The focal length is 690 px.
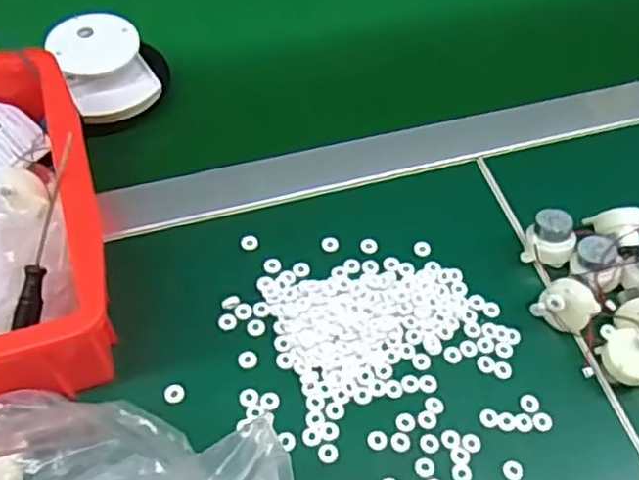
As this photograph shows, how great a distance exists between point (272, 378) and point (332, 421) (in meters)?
0.044

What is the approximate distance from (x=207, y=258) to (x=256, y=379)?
9.4 cm

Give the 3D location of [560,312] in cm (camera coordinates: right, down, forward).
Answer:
(14.7, 4.4, 41.5)

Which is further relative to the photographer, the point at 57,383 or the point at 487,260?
the point at 487,260

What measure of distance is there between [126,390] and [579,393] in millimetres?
269

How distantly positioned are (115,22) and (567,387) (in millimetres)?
397

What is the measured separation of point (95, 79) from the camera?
500 millimetres

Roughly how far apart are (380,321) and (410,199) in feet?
0.343

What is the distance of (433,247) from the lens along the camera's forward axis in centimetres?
46.1

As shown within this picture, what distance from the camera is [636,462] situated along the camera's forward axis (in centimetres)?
38.7

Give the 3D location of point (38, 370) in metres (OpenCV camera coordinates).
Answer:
(-0.147, 0.068, 0.361)

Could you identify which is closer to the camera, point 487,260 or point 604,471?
point 604,471

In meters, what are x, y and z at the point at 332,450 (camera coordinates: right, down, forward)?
(0.007, 0.118, 0.383)

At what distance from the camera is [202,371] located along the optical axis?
408 millimetres

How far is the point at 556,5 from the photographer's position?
3.913 feet

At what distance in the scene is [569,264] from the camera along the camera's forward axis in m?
0.448

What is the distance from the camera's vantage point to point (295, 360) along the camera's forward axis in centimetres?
41.0

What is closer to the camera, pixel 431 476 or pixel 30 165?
pixel 431 476

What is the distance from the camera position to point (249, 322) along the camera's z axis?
426 mm

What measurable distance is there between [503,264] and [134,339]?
24.3 centimetres

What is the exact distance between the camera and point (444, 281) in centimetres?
44.4
